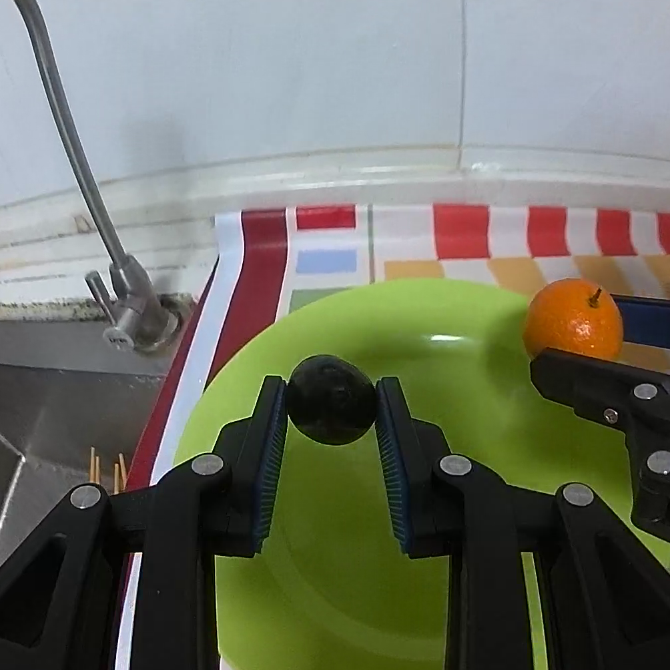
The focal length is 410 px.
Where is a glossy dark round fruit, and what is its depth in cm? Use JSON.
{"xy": [329, 396], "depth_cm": 11.1}
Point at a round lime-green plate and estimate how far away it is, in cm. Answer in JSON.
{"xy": [329, 612], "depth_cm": 11.4}
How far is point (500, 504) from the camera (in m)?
0.063
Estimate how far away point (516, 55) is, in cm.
22.2
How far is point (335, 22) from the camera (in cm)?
21.8
